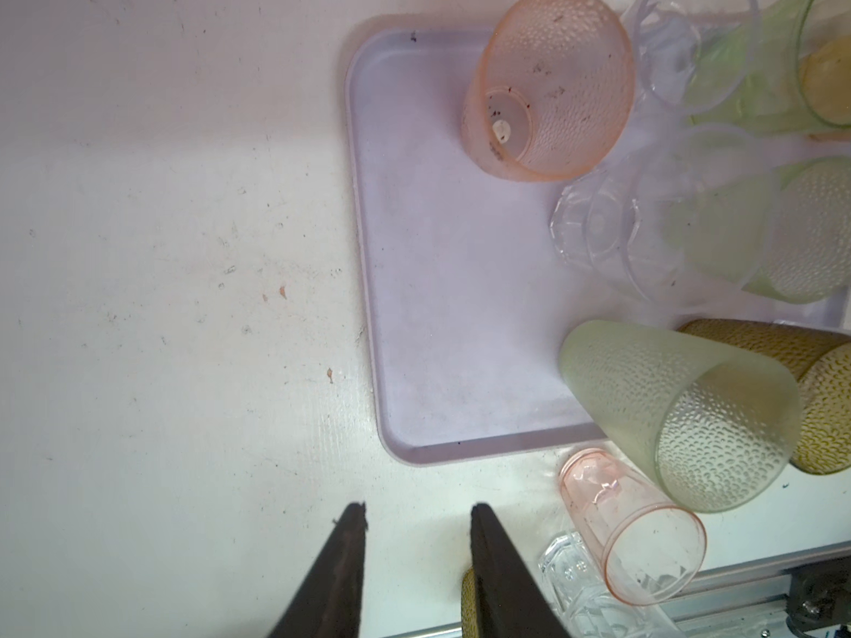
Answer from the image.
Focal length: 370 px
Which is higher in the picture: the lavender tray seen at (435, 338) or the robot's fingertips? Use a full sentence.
The lavender tray seen at (435, 338) is higher in the picture.

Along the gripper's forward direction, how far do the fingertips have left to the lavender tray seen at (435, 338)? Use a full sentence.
The gripper's remaining advance to be level with the lavender tray seen at (435, 338) is 17cm.

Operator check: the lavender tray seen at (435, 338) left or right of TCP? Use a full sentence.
To bring the tool in line with the lavender tray seen at (435, 338), nudge it right.

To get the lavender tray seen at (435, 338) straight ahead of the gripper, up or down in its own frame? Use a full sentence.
To aim directly at the lavender tray seen at (435, 338), the end effector must shift, in its own frame, down.

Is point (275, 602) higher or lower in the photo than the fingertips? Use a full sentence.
Point (275, 602) is lower in the photo.

